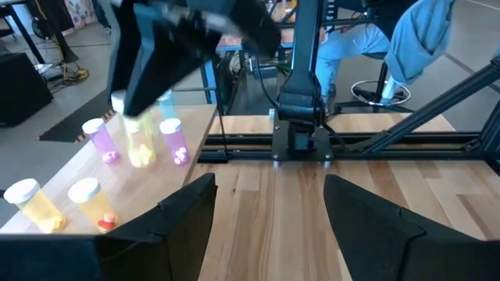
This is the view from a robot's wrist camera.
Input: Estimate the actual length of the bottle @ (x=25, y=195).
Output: 6.5 centimeters
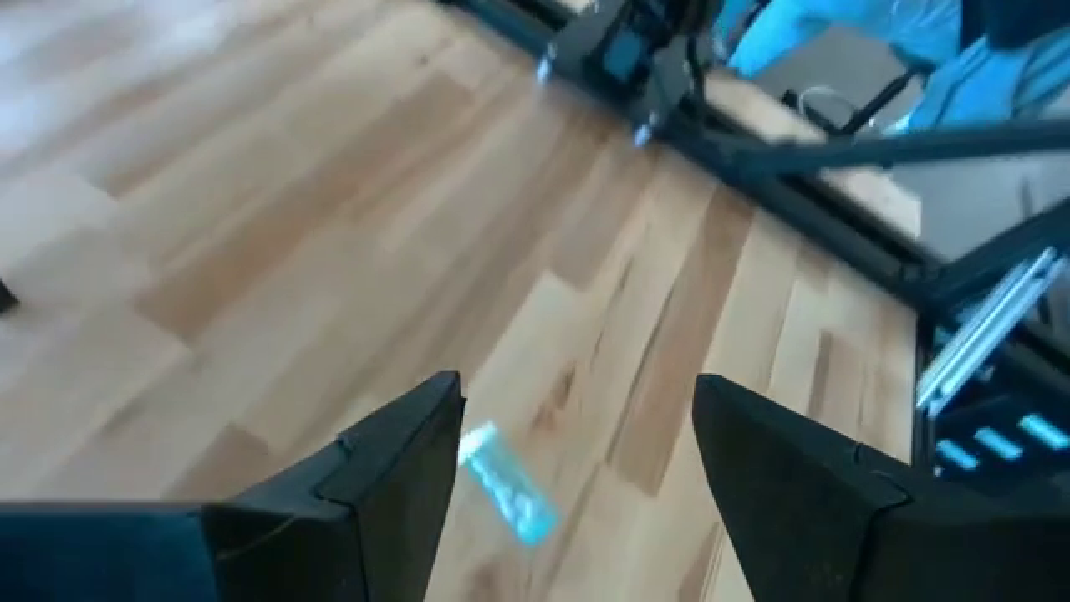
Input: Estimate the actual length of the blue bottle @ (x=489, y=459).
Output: 6.8 centimeters
